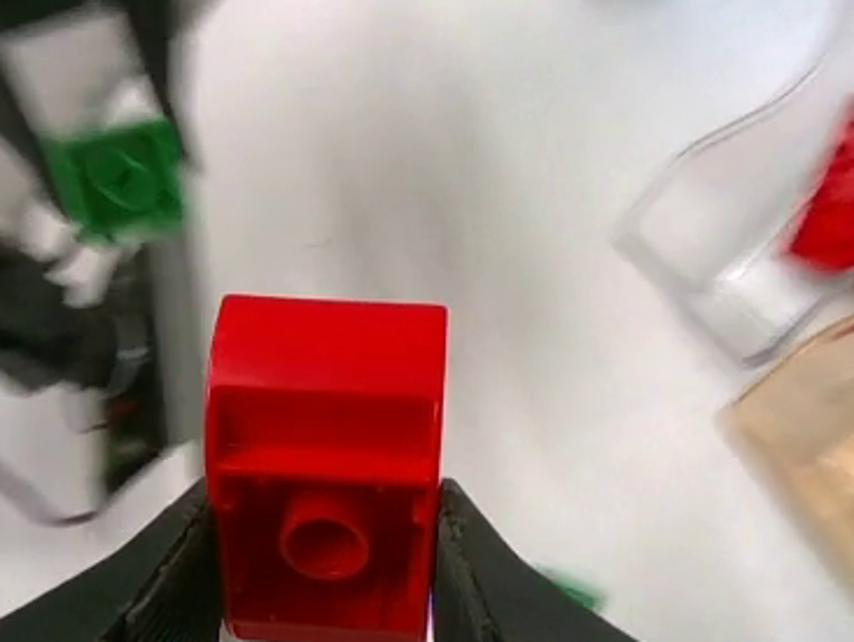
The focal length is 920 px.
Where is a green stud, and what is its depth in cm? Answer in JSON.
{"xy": [117, 178], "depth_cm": 26.0}
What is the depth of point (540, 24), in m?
0.472
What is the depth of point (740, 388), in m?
0.346
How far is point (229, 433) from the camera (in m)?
0.130
